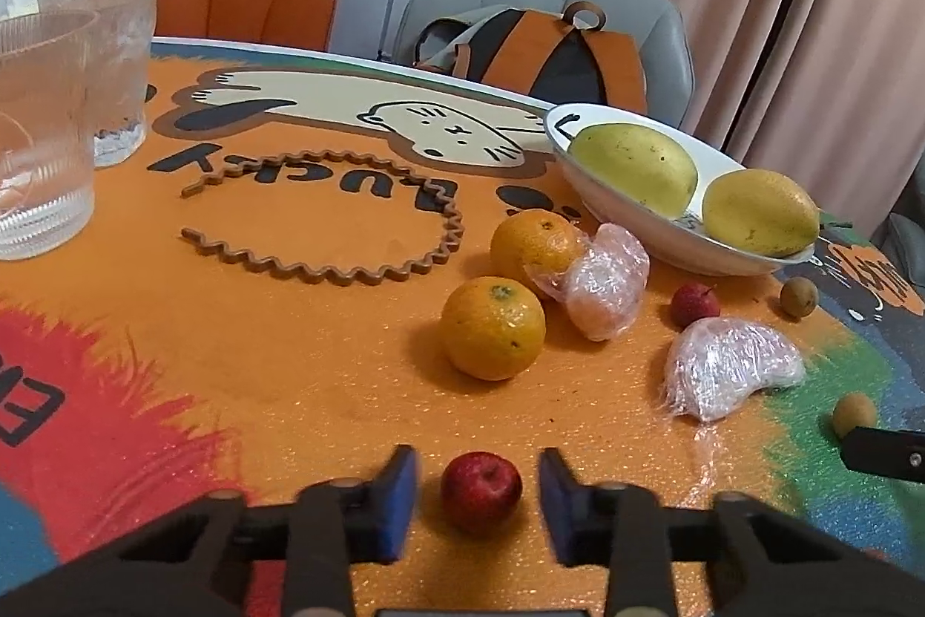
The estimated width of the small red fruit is 2.4 cm.
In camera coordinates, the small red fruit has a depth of 15.3 cm.
